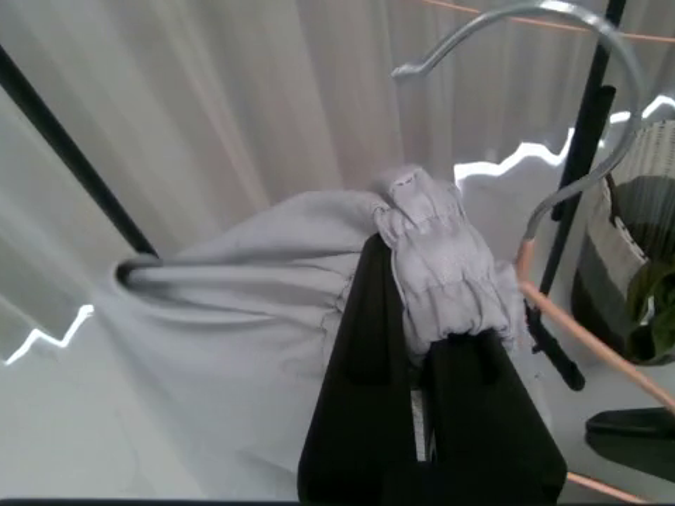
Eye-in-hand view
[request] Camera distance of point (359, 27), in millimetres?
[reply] Somewhere near 1133 mm.
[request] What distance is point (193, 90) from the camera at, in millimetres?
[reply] It's 1130 mm away.
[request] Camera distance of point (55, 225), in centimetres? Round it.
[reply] I'd estimate 128 cm.
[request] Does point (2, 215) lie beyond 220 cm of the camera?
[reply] No.
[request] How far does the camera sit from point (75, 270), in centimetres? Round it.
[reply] The depth is 143 cm.
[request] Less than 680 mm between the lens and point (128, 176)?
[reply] No.
